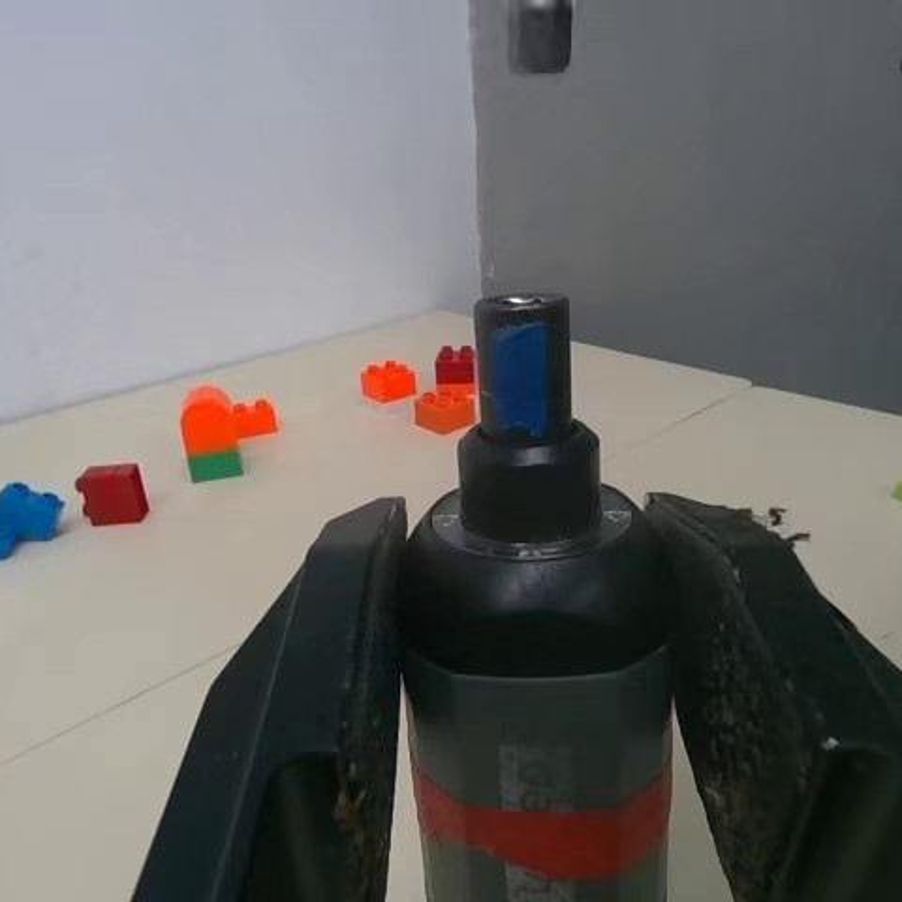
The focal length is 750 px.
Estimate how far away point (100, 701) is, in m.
0.283
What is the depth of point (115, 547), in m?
0.395
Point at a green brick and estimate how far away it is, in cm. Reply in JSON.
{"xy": [222, 465], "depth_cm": 46.5}
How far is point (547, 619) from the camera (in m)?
0.076
